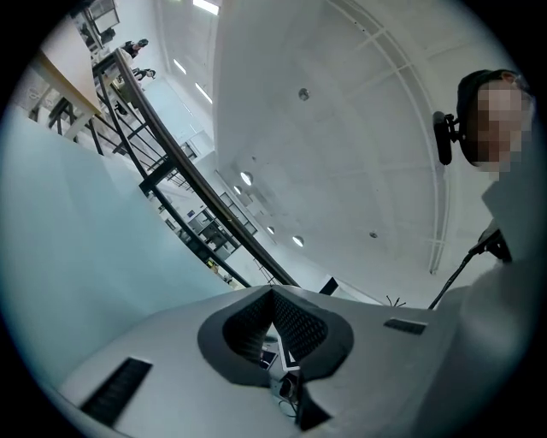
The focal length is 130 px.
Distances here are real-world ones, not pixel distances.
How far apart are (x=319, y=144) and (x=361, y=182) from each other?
1300mm

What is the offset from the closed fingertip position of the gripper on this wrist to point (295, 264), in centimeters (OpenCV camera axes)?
(104.9, 219.9, 582.4)

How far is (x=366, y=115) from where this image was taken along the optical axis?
1.542 m

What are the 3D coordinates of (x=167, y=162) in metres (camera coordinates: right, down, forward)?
(-0.554, -0.288, 0.529)

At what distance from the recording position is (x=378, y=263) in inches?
129.55

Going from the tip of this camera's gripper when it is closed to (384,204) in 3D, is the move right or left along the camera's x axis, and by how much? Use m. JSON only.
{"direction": "right", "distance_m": 2.445}

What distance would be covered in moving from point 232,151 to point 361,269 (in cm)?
636.5

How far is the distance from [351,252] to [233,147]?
5555 mm

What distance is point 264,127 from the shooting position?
3289mm

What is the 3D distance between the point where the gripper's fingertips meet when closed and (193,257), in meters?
0.556

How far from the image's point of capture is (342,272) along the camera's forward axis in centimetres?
458.2

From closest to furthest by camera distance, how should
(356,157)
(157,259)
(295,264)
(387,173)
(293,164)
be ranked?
(157,259) → (387,173) → (356,157) → (293,164) → (295,264)

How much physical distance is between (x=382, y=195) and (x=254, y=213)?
539.5 cm

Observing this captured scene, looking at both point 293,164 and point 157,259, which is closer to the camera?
point 157,259

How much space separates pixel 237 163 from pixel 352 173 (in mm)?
4651

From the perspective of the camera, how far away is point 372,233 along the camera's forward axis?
2.973m

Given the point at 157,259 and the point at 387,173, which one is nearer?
the point at 157,259

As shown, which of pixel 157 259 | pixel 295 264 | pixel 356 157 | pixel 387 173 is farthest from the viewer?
pixel 295 264

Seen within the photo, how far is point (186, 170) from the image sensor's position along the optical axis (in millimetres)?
566

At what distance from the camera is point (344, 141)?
218.5cm

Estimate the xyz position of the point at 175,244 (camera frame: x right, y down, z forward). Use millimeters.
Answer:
(-401, 108, 450)

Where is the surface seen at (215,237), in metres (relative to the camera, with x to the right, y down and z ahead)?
(-3.319, 1.122, 7.027)

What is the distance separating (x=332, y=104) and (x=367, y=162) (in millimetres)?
1319

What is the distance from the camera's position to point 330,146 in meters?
2.486

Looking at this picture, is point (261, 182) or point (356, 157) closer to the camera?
point (356, 157)

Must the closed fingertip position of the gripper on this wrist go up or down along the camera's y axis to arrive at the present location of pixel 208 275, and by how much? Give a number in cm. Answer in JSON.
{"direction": "down", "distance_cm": 20.4}

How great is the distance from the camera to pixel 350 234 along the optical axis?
3.594 metres
